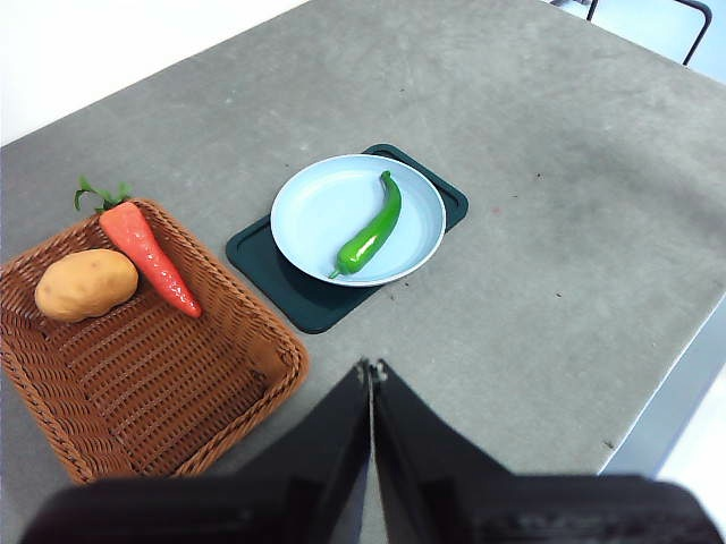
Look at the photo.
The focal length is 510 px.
Input: Suppose a life-size photo of the plate seen at (331,198) is scaled to the real-world size of the potato seen at (84,283). Does it get enlarged?
[1] no
[2] yes
Output: [1] no
Input: If something were placed exactly halfway between the potato seen at (84,283) and the pepper seen at (359,249), would it appear to the left of the potato seen at (84,283)?
[1] no
[2] yes
Output: [1] no
Input: If claim one is that the potato seen at (84,283) is narrower than the plate seen at (331,198) and claim two is that the potato seen at (84,283) is wider than the plate seen at (331,198), which is accurate, claim two or claim one?
[1] claim two
[2] claim one
Output: [2] claim one
Input: To push the potato seen at (84,283) closer to the pepper seen at (359,249), which way in the camera image should the gripper shove it, right or left?
[1] left
[2] right
Output: [2] right
